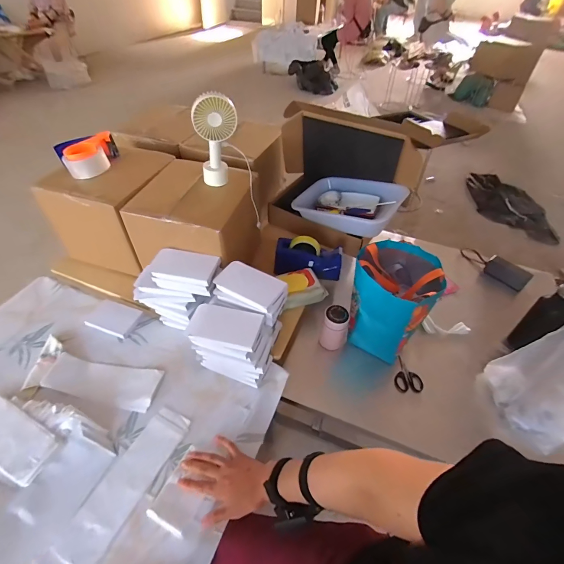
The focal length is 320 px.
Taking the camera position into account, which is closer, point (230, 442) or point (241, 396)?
point (230, 442)

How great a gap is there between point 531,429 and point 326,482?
592 millimetres

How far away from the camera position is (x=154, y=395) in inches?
28.44

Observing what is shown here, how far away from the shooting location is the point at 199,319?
2.194 ft

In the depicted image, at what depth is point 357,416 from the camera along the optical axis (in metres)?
0.954

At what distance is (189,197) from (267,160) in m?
0.362

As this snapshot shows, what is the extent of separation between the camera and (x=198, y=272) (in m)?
0.762

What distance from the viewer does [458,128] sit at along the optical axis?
6.699 ft

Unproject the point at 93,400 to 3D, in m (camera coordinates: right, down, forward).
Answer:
(-0.415, 0.260, 0.705)

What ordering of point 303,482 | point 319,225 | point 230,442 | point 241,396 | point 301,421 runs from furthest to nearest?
point 319,225 > point 301,421 > point 241,396 > point 230,442 > point 303,482

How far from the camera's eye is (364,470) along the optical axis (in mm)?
392

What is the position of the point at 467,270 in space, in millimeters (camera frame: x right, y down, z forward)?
(694, -43, 1199)

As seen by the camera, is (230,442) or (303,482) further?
(230,442)

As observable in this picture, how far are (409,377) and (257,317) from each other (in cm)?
46.3

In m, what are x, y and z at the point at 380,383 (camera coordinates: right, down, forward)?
(0.280, 0.288, 0.909)

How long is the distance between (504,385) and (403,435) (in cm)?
29.0

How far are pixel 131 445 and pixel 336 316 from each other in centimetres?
53.9

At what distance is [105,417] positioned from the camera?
68.1 centimetres

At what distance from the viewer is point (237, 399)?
0.727 meters

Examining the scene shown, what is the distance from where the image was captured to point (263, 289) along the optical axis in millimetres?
717

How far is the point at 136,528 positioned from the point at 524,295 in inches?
50.23

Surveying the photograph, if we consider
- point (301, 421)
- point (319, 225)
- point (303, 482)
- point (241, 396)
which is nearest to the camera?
point (303, 482)

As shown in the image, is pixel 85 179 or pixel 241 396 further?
pixel 85 179
